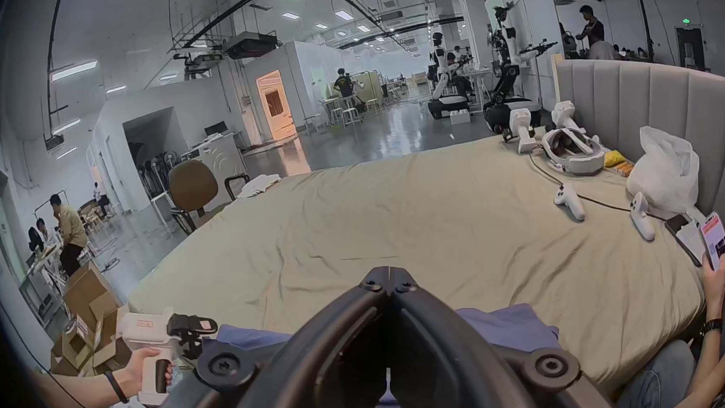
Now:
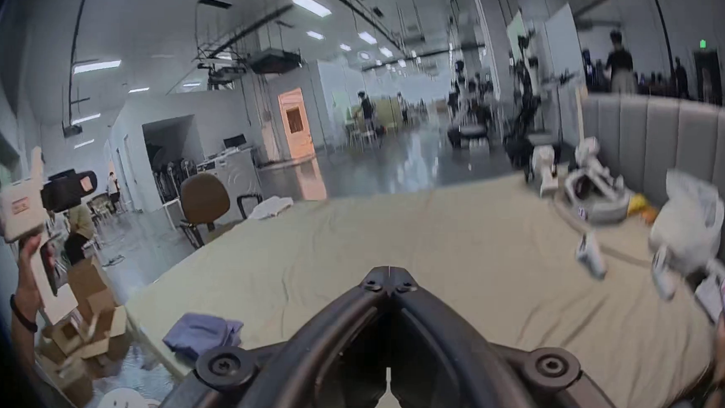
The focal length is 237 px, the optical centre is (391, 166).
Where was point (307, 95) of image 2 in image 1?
[285, 77]
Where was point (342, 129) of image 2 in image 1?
[323, 107]
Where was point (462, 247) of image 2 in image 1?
[446, 200]
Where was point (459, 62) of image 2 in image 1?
[437, 34]
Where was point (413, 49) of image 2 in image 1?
[390, 25]
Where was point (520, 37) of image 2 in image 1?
[497, 7]
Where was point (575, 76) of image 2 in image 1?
[554, 46]
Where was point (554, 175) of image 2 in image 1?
[531, 134]
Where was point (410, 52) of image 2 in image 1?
[388, 28]
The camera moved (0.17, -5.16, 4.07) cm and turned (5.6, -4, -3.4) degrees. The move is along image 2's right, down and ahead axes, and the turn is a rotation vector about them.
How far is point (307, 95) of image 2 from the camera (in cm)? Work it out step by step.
Match in image 1: (285, 77)
Lens distortion: too large to triangulate
Estimated depth ≈ 718.6 cm
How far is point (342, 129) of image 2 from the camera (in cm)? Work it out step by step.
Match in image 1: (323, 107)
Lens distortion: small
Corrected for the turn = (323, 107) rotated by (-5.6, 4, 3.4) degrees = (345, 129)
Shift in x = 345 − 342 = 3 px, too small to triangulate
Estimated depth ≈ 749.9 cm
